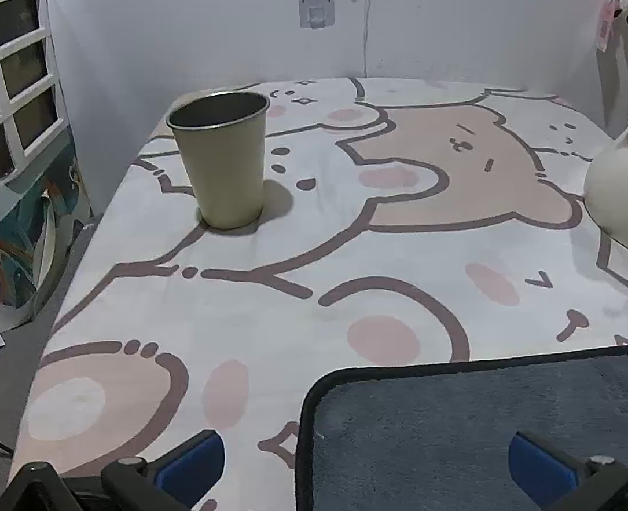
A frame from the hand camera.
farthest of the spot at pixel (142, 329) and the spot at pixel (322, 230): spot at pixel (322, 230)
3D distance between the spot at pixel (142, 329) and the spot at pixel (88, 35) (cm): 63.6
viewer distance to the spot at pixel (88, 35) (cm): 63.1
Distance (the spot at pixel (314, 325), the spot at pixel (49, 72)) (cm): 71.5
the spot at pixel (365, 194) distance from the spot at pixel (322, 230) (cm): 7.1
